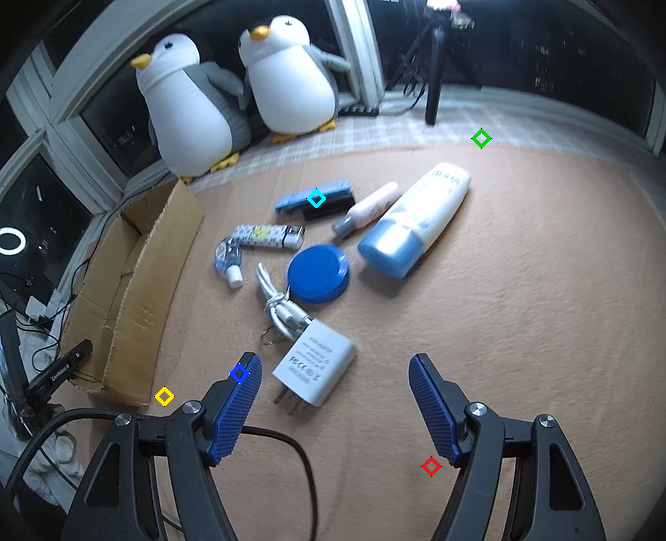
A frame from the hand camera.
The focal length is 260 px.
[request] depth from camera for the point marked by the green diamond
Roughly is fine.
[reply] approximately 263 mm
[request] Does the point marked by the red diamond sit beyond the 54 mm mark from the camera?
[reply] yes
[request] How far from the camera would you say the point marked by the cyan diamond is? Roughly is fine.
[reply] approximately 236 mm
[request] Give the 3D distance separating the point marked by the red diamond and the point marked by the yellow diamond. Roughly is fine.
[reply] approximately 231 mm
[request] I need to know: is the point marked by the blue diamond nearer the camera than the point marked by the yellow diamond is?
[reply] yes
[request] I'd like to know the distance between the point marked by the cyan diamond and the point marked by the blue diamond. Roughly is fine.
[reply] approximately 189 mm
